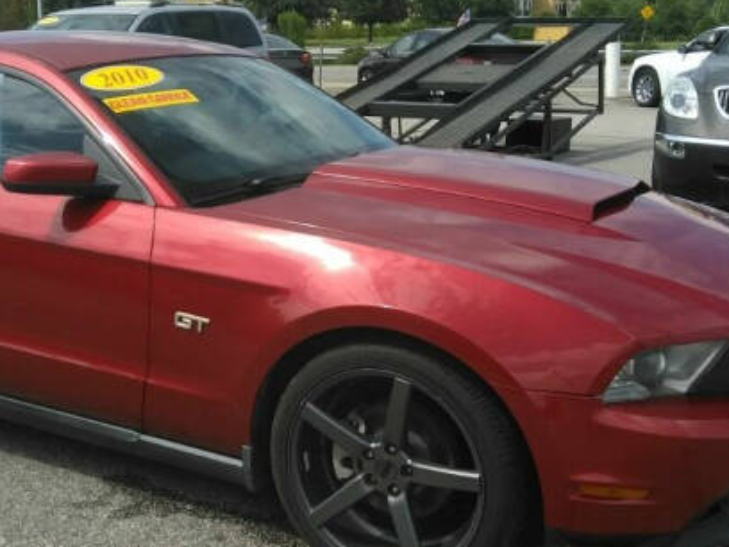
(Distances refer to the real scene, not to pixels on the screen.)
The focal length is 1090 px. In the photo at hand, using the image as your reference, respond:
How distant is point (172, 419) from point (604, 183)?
5.40 feet

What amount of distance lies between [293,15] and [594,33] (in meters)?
35.9

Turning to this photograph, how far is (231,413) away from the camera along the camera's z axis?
10.2 ft

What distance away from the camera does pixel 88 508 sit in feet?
11.3

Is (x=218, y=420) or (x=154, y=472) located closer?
(x=218, y=420)

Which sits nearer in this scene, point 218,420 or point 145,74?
point 218,420

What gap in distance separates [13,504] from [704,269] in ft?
7.33

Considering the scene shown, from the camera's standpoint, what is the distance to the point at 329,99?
4.48 m

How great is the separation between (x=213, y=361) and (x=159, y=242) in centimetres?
39

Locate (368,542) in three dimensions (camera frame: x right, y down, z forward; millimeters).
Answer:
(11, 749, 3034)

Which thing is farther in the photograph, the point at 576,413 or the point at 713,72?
the point at 713,72

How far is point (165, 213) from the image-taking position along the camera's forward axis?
319cm

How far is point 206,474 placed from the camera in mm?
3252

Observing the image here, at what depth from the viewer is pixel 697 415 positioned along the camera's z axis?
2.72 meters

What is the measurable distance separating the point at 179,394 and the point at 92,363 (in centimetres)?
34

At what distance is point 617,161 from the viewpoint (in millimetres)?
12201

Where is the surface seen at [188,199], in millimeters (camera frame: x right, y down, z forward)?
(-530, -224, 3247)

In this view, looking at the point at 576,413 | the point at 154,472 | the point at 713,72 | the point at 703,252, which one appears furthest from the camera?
the point at 713,72

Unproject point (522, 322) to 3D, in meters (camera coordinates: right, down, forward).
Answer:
(0.38, 0.12, 2.73)

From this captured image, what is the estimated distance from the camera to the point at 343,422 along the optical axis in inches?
117

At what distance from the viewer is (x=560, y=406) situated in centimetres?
269

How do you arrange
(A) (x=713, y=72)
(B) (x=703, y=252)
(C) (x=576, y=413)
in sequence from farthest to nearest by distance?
(A) (x=713, y=72)
(B) (x=703, y=252)
(C) (x=576, y=413)

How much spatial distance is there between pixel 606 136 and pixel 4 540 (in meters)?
12.8
